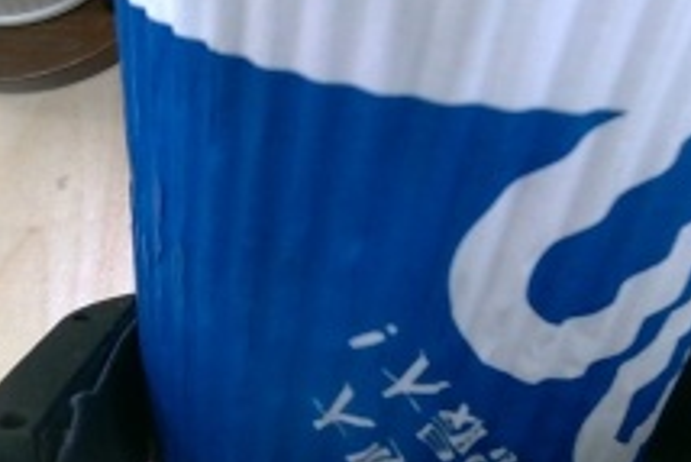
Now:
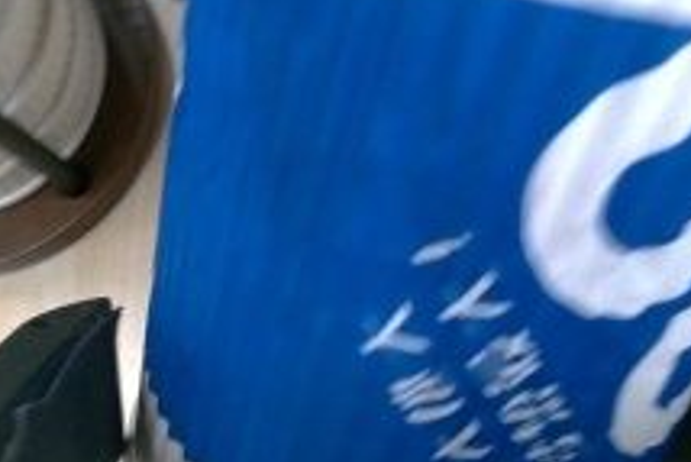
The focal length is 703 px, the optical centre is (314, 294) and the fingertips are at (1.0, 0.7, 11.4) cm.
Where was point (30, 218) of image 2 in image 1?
[75, 30]
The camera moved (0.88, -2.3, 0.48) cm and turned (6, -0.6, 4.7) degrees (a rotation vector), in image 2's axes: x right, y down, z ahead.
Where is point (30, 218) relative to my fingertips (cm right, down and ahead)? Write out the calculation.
Match in image 1: (75, 30)
Lens distortion: small
Corrected for the turn = (75, 30) rotated by (-6, 0.6, -4.7) degrees = (73, 131)
Disparity in y = 131 - 218 = -87 px
Pixels from centre = 131 - 294 = -163 px
Depth = (focal length · move down - pixels from centre · move ahead) / disparity = (703 · (-2.3) - (-163) · 0.48) / (-87) = (-1616.9 - (-78.24)) / (-87) = -1538.66 / (-87) = 17.7 cm
Right of the camera = (x - centre x) · depth / focal length = (30 - 314) · 17.7 / 703 = -7.2 cm
Down from the camera = (y - centre y) · depth / focal length = (218 - 294) · 17.7 / 703 = -1.9 cm
From the fingertips = (right, down, depth) - fingertips = (-7.2, -1.9, 17.7) - (1.0, 0.7, 11.4) = (-8.2, -2.6, 6.3) cm
Between the fingers? no
